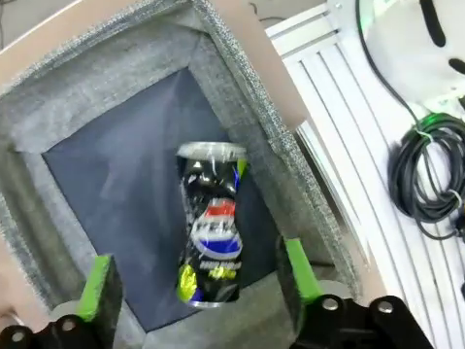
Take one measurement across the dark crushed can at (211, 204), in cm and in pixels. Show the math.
Actual span ≈ 13.1 cm
Edge pixels: (211, 142), (211, 306)
Span in pixels = 306 - 142 = 164 px
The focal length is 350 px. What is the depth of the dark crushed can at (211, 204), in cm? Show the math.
Depth = focal length × actual span / span in pixels = 350 × 13.1 / 164 = 28.0 cm
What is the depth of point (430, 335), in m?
0.441
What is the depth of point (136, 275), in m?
0.319
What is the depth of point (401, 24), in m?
0.337
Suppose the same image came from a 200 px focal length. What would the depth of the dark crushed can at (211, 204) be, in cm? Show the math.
Depth = focal length × actual span / span in pixels = 200 × 13.1 / 164 = 16.0 cm
